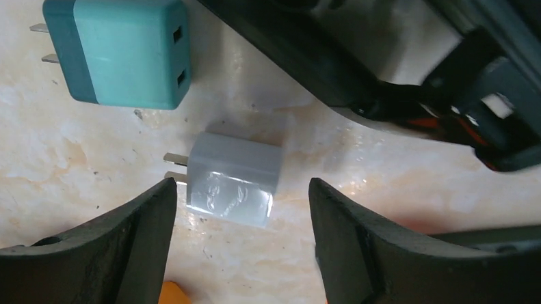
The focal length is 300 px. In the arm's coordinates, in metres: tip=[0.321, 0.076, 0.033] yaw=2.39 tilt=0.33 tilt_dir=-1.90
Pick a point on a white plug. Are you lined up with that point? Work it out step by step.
White plug: pixel (233, 165)
Spot straight below the gripper: (243, 182)
Offset right in the image ~ -0.004 m
Offset up in the image ~ 0.017 m
Image right, in the arm's axes = (cos(yaw), sin(yaw)) = (cos(2.39), sin(2.39)) = (-0.731, 0.683)
Image up, in the arm's axes = (-sin(yaw), cos(yaw)) = (-0.683, -0.731)
Move = offset right * image right + offset up * image up = -0.004 * (-0.731, 0.683) + 0.017 * (-0.683, -0.731) = (-0.009, -0.015) m
New position = tip + move = (0.321, 0.076) + (-0.009, -0.015) = (0.312, 0.061) m
Distance to move = sqrt((-0.009)**2 + (-0.015)**2) = 0.017 m
Lined up (within 0.02 m)? 0.017 < 0.02, so yes
